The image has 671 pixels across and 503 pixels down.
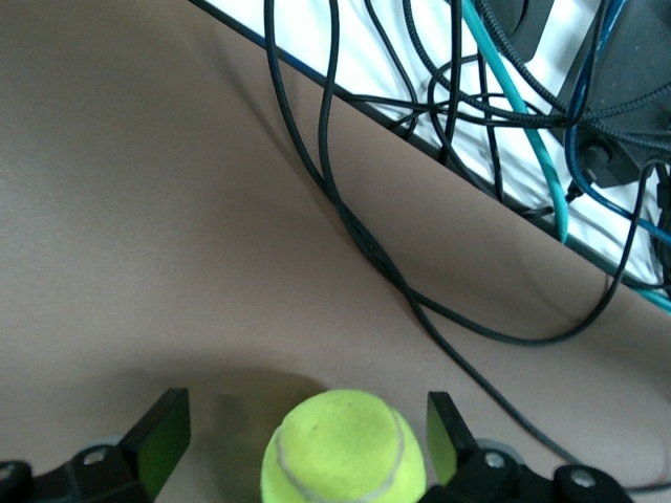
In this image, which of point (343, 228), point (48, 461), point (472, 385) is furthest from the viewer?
point (472, 385)

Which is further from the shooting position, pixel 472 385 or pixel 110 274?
pixel 472 385

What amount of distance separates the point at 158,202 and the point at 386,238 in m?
0.118

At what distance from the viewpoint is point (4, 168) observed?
154 millimetres

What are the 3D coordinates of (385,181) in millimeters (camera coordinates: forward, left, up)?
(231, -27, 41)

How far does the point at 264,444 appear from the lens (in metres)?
0.184

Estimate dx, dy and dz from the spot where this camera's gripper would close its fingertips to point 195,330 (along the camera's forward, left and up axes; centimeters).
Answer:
(1.3, 5.1, 2.6)

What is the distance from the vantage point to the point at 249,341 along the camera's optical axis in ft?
0.611

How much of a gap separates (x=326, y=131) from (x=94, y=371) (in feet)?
0.502

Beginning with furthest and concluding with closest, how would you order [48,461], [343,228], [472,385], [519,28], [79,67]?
[519,28], [472,385], [343,228], [79,67], [48,461]

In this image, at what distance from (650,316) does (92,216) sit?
1.308 feet

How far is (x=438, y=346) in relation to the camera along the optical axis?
23.5 centimetres

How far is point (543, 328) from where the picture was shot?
0.899ft

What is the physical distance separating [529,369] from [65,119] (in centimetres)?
29.0

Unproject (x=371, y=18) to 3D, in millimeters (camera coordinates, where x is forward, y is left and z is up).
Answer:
(244, -20, 142)

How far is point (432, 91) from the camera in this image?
25.9cm

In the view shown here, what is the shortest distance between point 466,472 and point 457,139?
218 millimetres

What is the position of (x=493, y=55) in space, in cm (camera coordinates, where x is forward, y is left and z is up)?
(24.3, -9.4, 12.0)

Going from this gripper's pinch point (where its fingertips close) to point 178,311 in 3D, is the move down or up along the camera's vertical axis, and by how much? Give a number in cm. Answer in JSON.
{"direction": "up", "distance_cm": 3.4}

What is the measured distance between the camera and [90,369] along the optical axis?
0.156 meters

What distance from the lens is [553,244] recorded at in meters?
0.287

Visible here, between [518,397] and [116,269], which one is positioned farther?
[518,397]

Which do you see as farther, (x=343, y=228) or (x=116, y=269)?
(x=343, y=228)

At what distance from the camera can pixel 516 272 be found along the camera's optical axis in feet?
0.881

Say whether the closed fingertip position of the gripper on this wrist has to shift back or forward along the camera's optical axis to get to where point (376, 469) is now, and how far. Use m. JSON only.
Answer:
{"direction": "back", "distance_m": 0.026}

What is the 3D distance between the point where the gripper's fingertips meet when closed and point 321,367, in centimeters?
3.7

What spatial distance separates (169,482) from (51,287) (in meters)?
0.091
